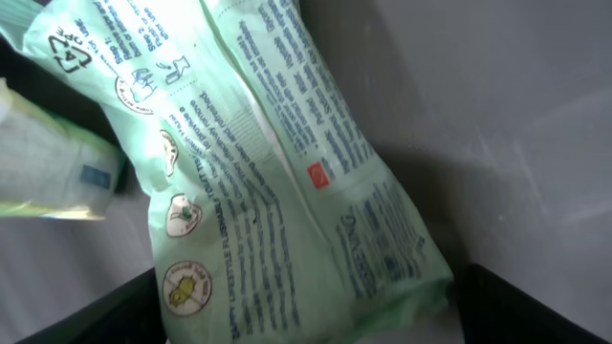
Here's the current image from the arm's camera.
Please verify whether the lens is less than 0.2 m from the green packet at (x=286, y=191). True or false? true
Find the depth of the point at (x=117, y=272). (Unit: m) 0.116 m
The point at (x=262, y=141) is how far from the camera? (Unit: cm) 7.7 cm
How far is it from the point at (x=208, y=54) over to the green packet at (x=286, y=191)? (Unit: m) 0.039 m
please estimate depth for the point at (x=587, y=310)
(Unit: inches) 3.6 in
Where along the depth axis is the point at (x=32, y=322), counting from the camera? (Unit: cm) 12.5 cm
